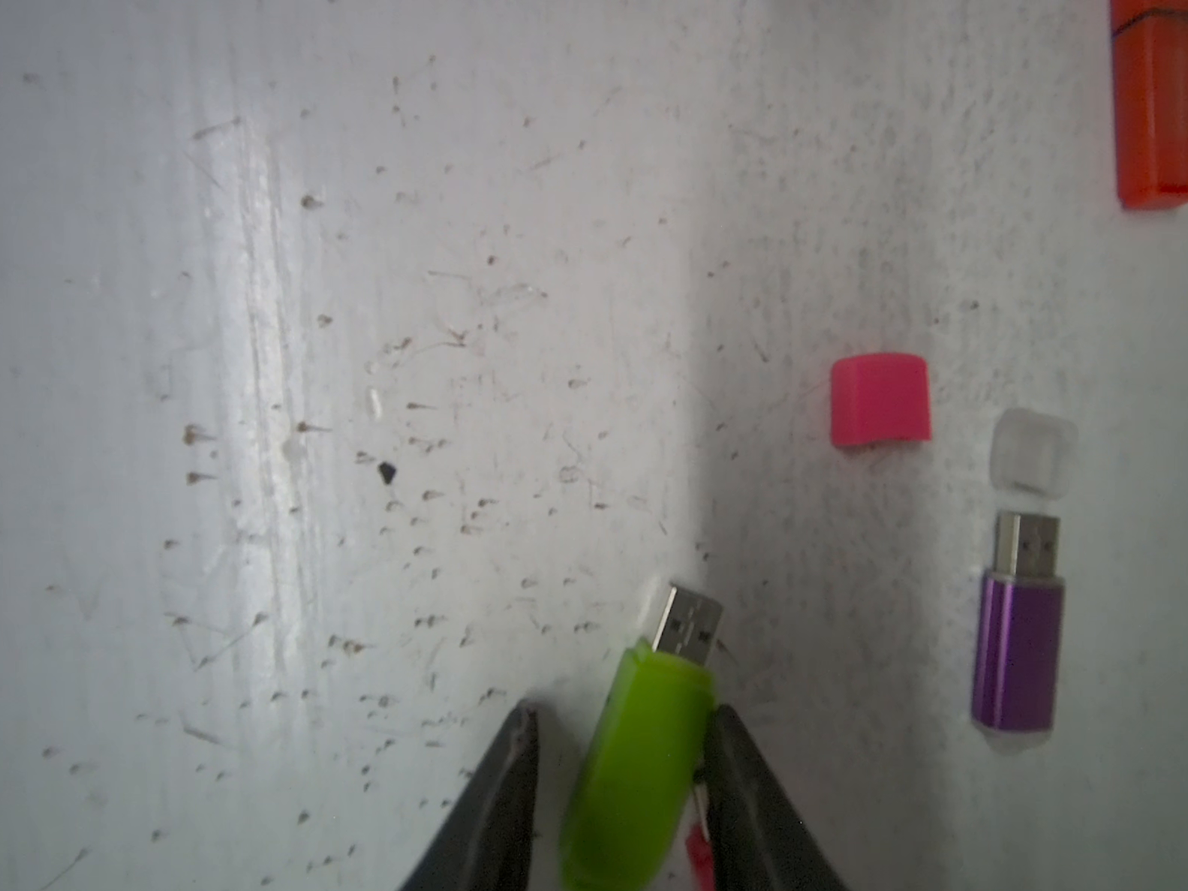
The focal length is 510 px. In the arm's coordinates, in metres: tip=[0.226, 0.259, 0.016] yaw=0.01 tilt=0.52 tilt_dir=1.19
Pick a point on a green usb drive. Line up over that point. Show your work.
Green usb drive: at (645, 752)
Where the gripper would land: (625, 735)
Offset right in the image ≈ 0.003 m
Offset up in the image ≈ -0.001 m
Image right, in the arm's axes = (cos(yaw), sin(yaw)) = (cos(0.01), sin(0.01)) = (1.000, 0.010)
Image up, in the arm's axes = (-sin(yaw), cos(yaw)) = (-0.010, 1.000)
Move = offset right × image right + offset up × image up = 0.003 × (1.000, 0.010) + (-0.001) × (-0.010, 1.000) = (0.003, -0.001) m
Goal = tip + move = (0.226, 0.259) + (0.003, -0.001) = (0.229, 0.258) m
Distance to move = √(0.003² + (-0.001)²) = 0.003 m
Lined up to begin with (within 0.02 m)? 0.003 < 0.02, so yes
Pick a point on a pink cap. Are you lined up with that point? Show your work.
Pink cap: at (879, 383)
Where the gripper would land: (625, 735)
Offset right in the image ≈ 0.053 m
Offset up in the image ≈ 0.063 m
Image right, in the arm's axes = (cos(yaw), sin(yaw)) = (cos(0.01), sin(0.01)) = (1.000, 0.010)
Image up, in the arm's axes = (-sin(yaw), cos(yaw)) = (-0.010, 1.000)
Move = offset right × image right + offset up × image up = 0.053 × (1.000, 0.010) + 0.063 × (-0.010, 1.000) = (0.052, 0.064) m
Goal = tip + move = (0.226, 0.259) + (0.052, 0.064) = (0.278, 0.323) m
Distance to move = √(0.052² + 0.064²) = 0.082 m
Lined up (within 0.02 m)? 0.082 ≥ 0.02, so no
